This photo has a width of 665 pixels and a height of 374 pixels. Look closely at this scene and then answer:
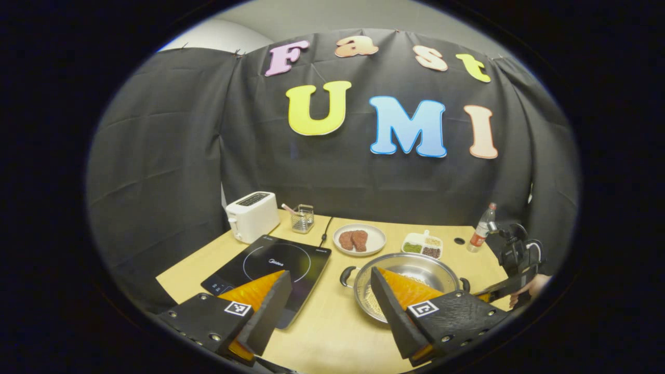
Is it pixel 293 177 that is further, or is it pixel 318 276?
pixel 293 177

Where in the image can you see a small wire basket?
(302, 218)

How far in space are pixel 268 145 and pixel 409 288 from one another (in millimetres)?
928

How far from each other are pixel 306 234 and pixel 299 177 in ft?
1.120

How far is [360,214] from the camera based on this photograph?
82.7 centimetres

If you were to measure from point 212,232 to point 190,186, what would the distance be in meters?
0.364

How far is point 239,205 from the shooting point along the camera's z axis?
1.891 ft

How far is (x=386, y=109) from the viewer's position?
0.642 meters

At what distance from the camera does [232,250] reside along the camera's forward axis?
534 millimetres

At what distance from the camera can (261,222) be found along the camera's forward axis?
2.066 ft

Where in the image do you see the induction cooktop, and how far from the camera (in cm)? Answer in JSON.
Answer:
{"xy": [267, 265], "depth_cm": 42.0}

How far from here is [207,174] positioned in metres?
0.790

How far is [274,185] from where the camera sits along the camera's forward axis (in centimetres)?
90.9

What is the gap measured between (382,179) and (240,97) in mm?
1035

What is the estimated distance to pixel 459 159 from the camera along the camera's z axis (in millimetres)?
614

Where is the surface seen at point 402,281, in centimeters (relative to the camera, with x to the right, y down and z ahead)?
(5.9, 8.9, 11.2)

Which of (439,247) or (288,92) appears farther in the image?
(288,92)

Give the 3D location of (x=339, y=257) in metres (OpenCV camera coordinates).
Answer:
(0.025, 0.267, 0.536)

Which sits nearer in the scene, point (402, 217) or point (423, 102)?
point (423, 102)

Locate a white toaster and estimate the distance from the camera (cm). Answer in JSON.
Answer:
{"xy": [252, 215], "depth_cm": 57.3}
